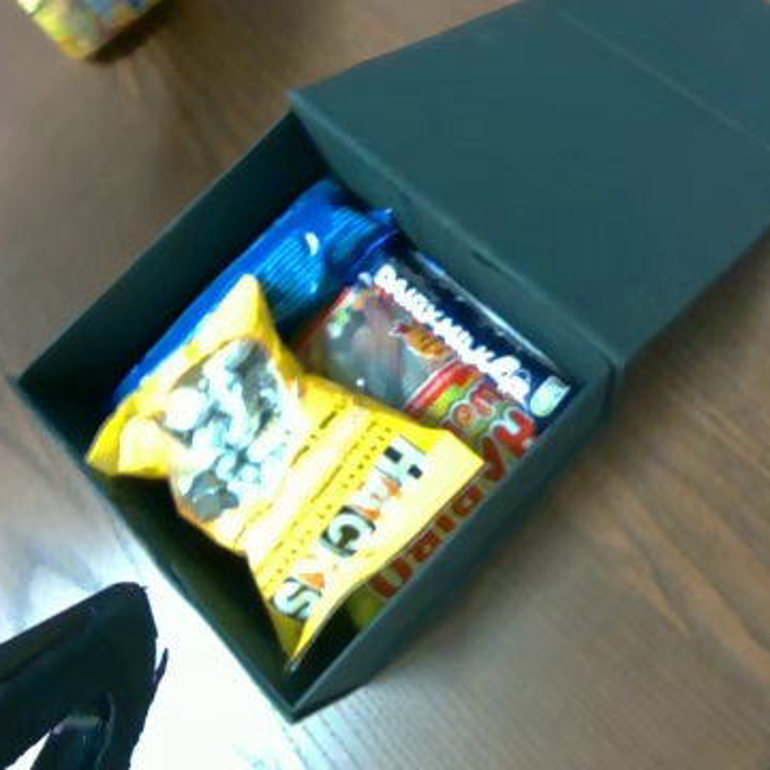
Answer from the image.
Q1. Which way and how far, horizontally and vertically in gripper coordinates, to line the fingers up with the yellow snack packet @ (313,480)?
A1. Left 0.073m; down 0.089m

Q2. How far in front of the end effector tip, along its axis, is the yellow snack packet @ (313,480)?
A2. About 0.179m

